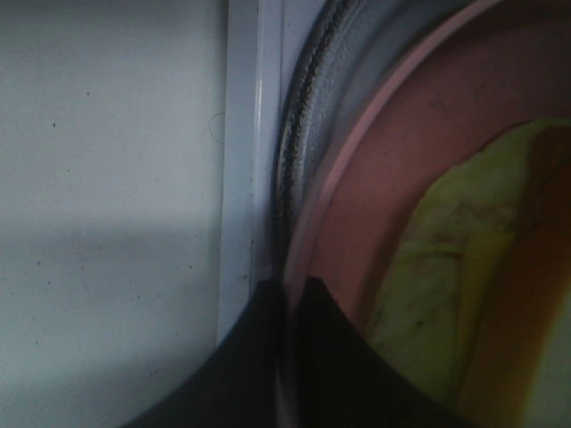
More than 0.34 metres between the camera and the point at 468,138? Nope
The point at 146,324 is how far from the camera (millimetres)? Maybe 175 millimetres.
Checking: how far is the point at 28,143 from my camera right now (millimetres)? About 150 millimetres from the camera.
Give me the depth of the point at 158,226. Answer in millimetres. Its depth is about 174 millimetres.
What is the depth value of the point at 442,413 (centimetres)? Roughly 6.3 centimetres from the viewpoint.
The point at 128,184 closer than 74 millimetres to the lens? Nope
